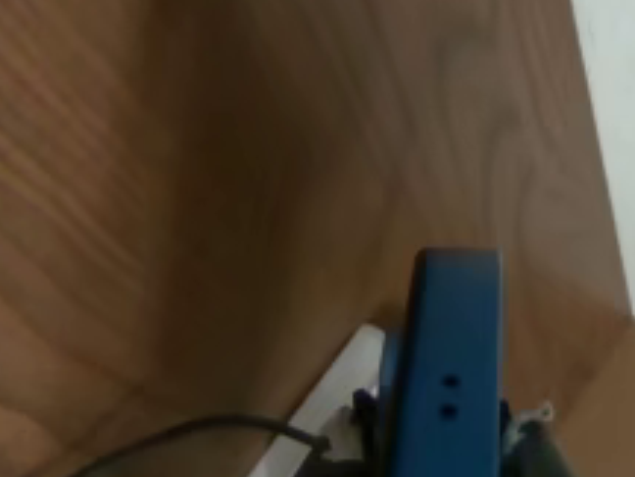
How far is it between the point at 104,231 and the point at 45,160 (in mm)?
43

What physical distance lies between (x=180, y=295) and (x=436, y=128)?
0.534ft

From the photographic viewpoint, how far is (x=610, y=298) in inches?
33.19

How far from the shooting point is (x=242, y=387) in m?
0.468

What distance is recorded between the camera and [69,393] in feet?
1.251

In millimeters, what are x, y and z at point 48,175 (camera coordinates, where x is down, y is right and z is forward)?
(-21, -86, 322)

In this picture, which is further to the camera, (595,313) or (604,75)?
(595,313)

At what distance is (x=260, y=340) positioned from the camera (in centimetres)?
45.9

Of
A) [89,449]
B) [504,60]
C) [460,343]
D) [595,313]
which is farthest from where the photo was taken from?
[595,313]

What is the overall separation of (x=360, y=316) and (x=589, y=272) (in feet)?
1.041

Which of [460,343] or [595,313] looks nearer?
[460,343]

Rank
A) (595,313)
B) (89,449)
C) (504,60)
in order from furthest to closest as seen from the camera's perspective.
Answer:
(595,313), (504,60), (89,449)

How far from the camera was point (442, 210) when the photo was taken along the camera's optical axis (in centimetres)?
53.2

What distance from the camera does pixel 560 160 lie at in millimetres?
620

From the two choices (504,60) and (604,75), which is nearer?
(504,60)

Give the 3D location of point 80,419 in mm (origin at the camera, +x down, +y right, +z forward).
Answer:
(69, -90, 393)

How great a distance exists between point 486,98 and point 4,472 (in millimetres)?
293

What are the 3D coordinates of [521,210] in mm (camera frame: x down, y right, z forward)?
(-18, 133, 611)

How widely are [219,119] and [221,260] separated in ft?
0.227

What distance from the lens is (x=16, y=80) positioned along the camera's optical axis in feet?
0.965

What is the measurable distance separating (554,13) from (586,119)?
0.397 ft

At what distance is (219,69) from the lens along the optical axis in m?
0.352

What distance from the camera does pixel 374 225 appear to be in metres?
0.485
